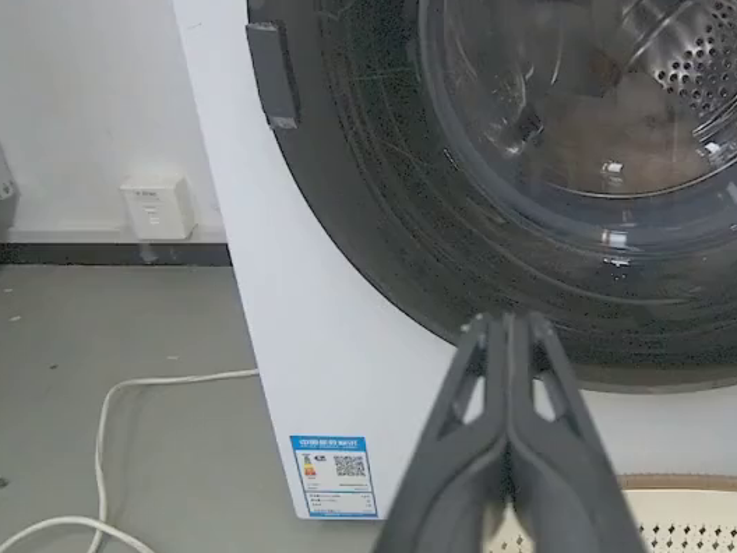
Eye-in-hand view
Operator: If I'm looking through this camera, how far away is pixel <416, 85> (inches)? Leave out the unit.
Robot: 17.9
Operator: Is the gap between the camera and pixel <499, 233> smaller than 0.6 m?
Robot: Yep.
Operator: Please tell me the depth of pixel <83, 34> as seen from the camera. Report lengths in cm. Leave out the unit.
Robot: 109.8
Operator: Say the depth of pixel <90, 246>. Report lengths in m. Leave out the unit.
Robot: 1.303
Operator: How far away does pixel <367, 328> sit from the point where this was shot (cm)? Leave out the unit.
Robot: 56.0
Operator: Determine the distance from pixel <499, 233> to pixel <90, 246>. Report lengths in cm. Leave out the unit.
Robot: 99.7
